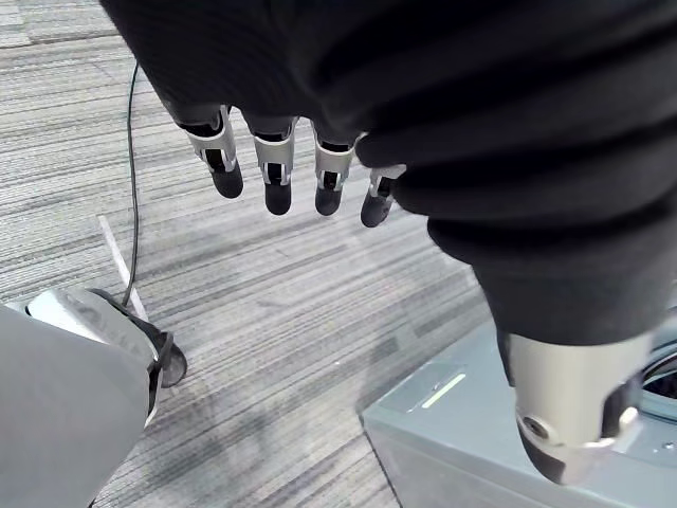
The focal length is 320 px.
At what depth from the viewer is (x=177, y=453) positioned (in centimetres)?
46.4

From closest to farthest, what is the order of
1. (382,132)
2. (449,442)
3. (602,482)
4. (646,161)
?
(646,161) → (382,132) → (602,482) → (449,442)

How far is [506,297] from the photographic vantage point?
3.20 inches

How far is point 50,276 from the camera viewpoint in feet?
1.445

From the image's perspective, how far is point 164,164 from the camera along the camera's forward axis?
0.531 metres

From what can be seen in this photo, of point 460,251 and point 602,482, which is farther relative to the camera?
point 602,482

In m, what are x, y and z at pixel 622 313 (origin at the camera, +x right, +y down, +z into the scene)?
(0.060, 0.011, 0.070)

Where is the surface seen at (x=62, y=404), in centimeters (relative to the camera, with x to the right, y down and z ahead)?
(-12.2, 6.0, 13.6)

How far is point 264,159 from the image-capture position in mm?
157

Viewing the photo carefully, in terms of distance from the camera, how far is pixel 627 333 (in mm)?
74

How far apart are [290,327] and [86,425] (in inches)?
16.13

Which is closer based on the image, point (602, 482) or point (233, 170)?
point (233, 170)

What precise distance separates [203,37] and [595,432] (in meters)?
0.144

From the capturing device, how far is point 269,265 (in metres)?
0.565

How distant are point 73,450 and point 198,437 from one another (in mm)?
395

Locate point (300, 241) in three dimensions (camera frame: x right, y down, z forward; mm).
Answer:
(-87, -42, 594)

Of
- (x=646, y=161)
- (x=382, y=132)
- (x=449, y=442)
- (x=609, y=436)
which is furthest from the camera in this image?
(x=449, y=442)

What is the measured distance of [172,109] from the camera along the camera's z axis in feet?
0.304

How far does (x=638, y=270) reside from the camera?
6.1cm

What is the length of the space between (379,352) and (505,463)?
298 mm

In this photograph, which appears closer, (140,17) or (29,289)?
(140,17)

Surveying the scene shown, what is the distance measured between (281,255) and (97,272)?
0.268 metres

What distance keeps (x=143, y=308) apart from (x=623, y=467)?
57.2cm
